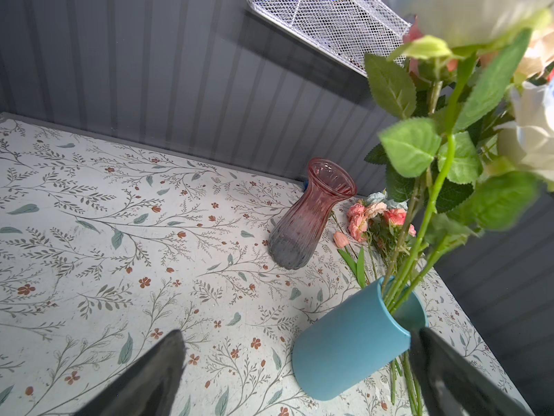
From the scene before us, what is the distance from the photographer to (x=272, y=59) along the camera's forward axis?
1.795 ft

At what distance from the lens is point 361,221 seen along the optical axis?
2.164 ft

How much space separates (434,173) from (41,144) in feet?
2.18

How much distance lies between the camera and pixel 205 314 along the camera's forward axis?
0.39 metres

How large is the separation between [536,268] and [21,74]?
1237 mm

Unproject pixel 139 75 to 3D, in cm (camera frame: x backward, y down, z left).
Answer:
(-53.3, -26.6, 29.1)

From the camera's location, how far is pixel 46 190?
435 mm

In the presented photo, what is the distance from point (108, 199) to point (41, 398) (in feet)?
0.94

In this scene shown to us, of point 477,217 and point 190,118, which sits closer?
point 477,217

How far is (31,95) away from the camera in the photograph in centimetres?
53.1

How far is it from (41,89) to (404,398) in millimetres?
908

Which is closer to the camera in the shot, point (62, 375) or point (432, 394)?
point (432, 394)

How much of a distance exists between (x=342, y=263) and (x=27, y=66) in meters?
0.76

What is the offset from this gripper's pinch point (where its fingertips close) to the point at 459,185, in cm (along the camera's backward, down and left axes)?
(-8.6, -6.9, -14.4)

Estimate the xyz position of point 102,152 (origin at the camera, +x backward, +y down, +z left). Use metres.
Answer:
(-0.539, -0.112, 0.369)

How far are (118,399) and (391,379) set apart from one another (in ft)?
1.68

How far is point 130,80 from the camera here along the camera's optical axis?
1.762 ft

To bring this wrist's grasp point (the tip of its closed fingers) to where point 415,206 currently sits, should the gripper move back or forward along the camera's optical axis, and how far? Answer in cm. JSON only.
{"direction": "forward", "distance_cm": 11.6}

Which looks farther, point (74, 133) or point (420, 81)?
point (74, 133)

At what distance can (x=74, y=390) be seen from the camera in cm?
28.5

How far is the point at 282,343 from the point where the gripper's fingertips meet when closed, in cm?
34.8

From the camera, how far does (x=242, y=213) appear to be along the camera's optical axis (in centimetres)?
57.2

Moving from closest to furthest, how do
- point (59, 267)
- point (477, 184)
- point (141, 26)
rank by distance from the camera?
point (477, 184)
point (59, 267)
point (141, 26)

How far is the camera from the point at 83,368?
30.0cm

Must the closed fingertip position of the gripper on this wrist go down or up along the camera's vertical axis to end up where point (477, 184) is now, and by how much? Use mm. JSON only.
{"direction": "up", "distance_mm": 69}

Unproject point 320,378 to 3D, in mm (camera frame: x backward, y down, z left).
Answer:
(-325, 226, -63)

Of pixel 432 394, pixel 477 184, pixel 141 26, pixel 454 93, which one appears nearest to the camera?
pixel 432 394
